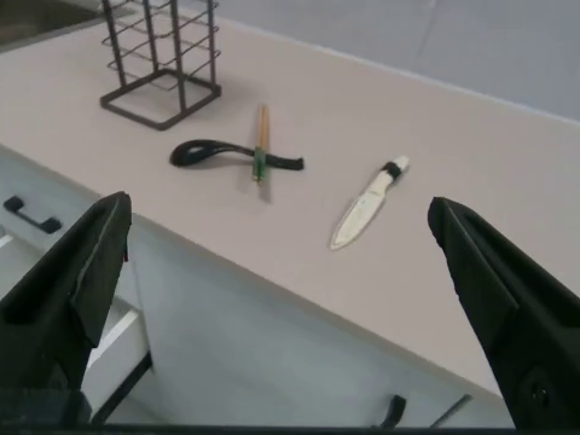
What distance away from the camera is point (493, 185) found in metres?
0.55

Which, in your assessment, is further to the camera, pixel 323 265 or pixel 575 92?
pixel 575 92

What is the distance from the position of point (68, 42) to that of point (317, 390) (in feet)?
2.45

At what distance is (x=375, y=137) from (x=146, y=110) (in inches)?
13.69

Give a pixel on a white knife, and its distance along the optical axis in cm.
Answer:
(370, 202), 46.9 cm

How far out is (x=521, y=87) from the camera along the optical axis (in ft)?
2.40

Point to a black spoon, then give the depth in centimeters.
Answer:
(195, 152), 47.9 centimeters

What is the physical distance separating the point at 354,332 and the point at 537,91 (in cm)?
61.2

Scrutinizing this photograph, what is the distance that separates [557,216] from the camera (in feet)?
1.67

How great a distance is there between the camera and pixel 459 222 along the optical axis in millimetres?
117

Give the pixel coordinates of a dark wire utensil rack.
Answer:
(162,59)

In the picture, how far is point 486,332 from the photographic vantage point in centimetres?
10.0

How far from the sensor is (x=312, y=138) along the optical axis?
1.914ft

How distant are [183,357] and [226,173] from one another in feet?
1.06

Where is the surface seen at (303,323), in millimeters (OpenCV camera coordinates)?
(13, 110, 413)

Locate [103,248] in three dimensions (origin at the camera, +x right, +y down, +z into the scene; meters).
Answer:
(-0.049, 0.008, 0.100)

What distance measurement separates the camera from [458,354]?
1.154 feet

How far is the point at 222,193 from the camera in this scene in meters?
0.47

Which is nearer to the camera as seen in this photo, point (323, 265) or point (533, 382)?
point (533, 382)
